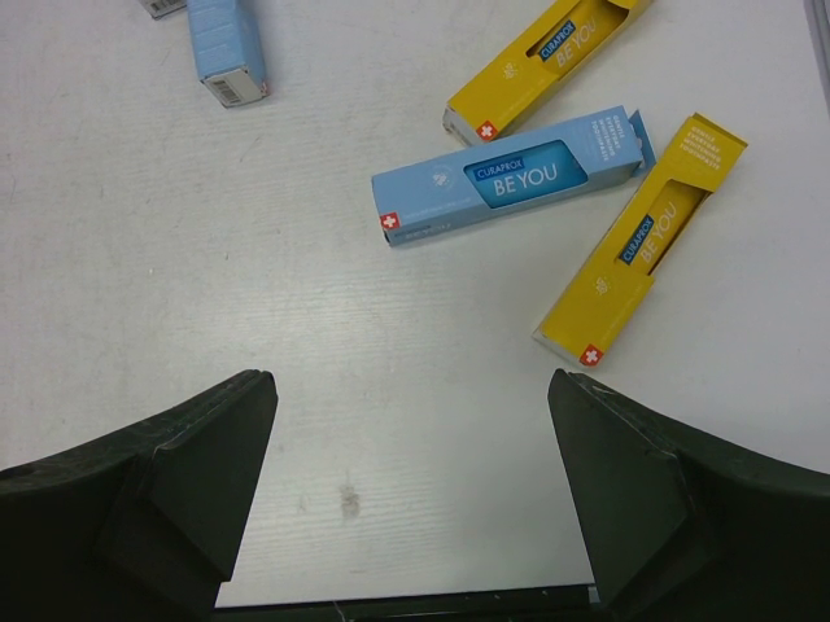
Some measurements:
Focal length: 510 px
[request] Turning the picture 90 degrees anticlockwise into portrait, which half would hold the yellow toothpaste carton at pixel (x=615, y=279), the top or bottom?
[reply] top
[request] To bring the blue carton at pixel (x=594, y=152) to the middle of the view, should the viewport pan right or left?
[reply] right
